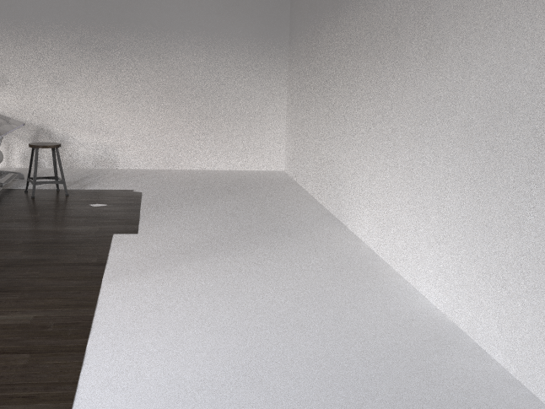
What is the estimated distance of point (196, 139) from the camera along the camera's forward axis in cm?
969

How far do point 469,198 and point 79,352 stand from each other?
2.19 metres

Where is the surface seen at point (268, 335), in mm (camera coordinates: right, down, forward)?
(-20, 696, 3974)

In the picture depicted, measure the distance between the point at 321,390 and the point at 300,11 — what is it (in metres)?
6.34

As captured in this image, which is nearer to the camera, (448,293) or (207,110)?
(448,293)

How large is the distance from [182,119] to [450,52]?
5715 millimetres

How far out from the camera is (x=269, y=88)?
9705mm

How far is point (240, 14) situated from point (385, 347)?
6512 mm

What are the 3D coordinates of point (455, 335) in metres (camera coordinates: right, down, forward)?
(1.00, 0.71, 4.06)

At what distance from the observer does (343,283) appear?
494 centimetres

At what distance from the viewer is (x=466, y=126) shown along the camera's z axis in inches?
161

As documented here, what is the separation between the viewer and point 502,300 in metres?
3.66

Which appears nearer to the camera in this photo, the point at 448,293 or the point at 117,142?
the point at 448,293

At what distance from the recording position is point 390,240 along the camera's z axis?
543cm

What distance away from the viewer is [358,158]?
6305mm

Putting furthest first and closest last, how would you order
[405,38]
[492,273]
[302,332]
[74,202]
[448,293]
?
[74,202], [405,38], [448,293], [302,332], [492,273]

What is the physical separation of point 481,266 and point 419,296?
0.88 meters

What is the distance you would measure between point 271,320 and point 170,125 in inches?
228

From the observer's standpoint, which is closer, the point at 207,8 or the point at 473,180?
the point at 473,180

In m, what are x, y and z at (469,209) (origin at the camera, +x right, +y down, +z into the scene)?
(1.07, 0.03, 4.05)

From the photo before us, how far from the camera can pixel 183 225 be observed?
6.50 meters

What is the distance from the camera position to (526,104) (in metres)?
3.43

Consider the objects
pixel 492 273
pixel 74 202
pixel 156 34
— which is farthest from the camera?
pixel 156 34
